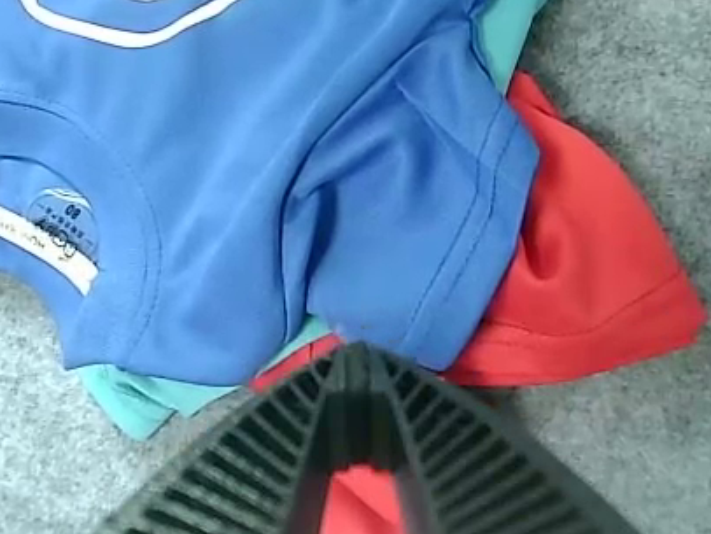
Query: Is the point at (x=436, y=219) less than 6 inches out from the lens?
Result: Nope
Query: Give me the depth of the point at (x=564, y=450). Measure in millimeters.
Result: 265 millimeters
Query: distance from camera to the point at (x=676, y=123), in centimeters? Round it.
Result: 27 centimeters
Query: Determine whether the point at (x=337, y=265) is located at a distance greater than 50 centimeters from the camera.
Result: Nope
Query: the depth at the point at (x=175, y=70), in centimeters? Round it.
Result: 27 centimeters
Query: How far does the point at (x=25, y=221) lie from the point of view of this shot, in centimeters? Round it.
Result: 29 centimeters
